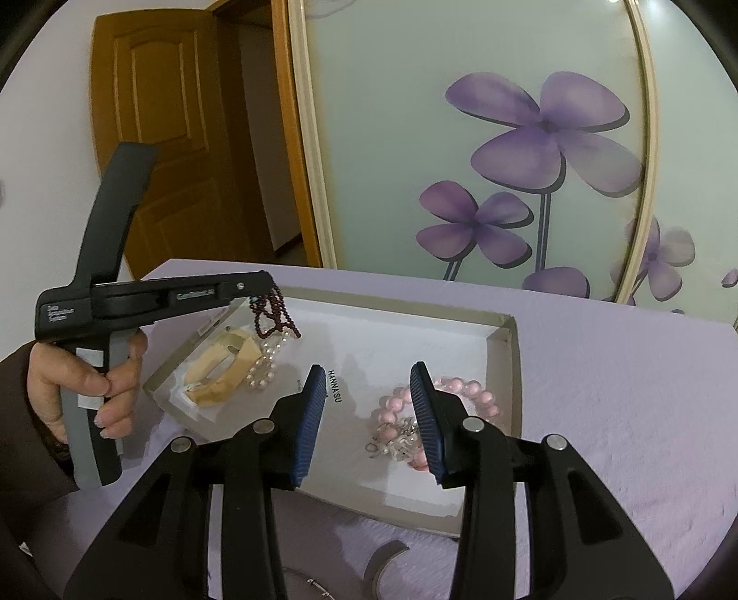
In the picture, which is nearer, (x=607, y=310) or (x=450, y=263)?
(x=607, y=310)

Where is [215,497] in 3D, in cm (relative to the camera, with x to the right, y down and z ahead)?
(-10.5, 13.5, 13.8)

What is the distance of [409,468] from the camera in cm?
15.6

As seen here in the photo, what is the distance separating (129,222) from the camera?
0.108 m

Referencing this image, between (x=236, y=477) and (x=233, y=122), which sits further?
(x=233, y=122)

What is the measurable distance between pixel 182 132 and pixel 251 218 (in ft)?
2.518

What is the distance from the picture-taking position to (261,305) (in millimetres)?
225

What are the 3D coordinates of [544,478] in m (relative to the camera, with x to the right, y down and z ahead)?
(0.048, 0.049, 0.055)

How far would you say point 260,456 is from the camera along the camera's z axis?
0.214 feet

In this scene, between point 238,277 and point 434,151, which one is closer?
point 238,277

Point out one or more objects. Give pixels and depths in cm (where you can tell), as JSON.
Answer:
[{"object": "lilac tabletop", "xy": [623, 393]}, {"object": "shallow white box", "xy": [501, 323], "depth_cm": 23.7}, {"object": "pink bead bracelet", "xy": [473, 387]}, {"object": "cream bangle", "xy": [222, 369]}, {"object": "flowered glass panel", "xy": [508, 162]}, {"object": "white pearl bracelet", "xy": [268, 365]}]

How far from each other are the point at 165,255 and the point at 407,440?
145.2cm

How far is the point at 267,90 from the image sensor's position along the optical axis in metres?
1.610

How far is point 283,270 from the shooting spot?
1.336ft

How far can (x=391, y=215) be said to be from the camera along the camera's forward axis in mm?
661

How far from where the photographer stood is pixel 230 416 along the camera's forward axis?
196 millimetres

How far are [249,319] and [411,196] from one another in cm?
46.7

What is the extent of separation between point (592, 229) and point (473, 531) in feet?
2.277
